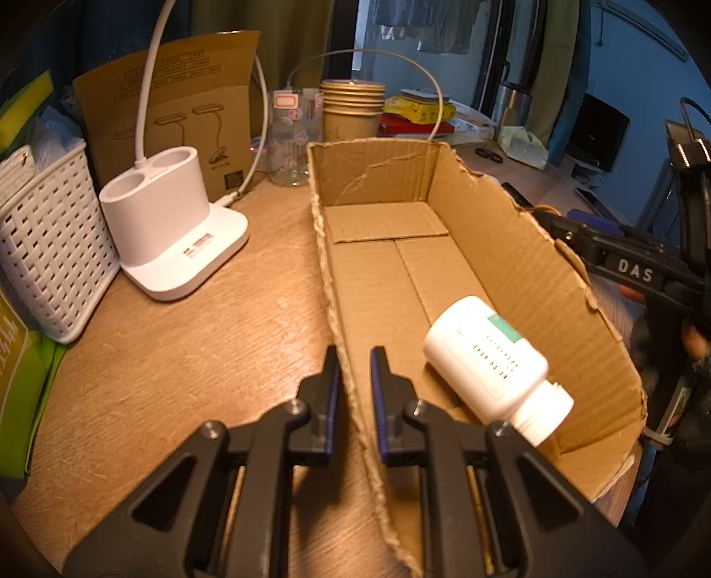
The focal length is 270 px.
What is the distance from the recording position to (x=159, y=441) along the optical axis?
0.10m

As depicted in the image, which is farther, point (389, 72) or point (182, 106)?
point (389, 72)

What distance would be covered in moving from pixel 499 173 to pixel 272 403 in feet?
1.49

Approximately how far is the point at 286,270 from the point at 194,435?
0.459ft

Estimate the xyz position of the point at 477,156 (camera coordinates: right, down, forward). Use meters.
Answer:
(0.225, -0.237, 0.415)

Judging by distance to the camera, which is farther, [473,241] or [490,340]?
[473,241]

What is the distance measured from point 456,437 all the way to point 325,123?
0.30 meters

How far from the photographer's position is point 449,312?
12.1 centimetres

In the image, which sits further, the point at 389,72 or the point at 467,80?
the point at 389,72

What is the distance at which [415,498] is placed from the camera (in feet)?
0.32

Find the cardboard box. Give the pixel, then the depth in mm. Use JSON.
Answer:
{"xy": [524, 249], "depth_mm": 144}

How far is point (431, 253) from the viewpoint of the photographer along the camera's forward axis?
208 millimetres

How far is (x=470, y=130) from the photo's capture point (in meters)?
0.49

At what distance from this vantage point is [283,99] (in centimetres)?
20.2

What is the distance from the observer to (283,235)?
0.21m

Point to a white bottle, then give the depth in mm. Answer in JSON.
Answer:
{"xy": [493, 360], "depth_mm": 100}

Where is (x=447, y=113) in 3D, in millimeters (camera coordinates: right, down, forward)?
(177, -324, 411)

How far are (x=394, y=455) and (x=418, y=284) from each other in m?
0.13

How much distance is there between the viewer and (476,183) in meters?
0.18
